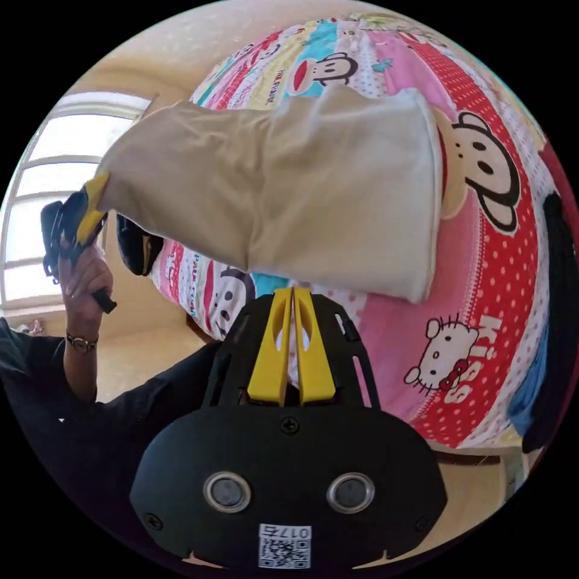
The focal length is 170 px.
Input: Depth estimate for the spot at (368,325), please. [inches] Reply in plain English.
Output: The spot at (368,325) sits 7.4 in from the camera.
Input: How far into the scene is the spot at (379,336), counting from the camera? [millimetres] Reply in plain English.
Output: The distance between the lens and the spot at (379,336) is 179 mm.
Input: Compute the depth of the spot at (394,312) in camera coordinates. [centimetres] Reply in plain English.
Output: Measured from the camera, the spot at (394,312) is 17.0 cm away.
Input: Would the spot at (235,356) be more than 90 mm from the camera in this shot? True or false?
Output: False
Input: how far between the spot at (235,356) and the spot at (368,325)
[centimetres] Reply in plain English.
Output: The real-world distance between the spot at (235,356) and the spot at (368,325) is approximately 16.5 cm.
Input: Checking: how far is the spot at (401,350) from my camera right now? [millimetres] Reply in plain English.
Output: The camera is separated from the spot at (401,350) by 164 mm.
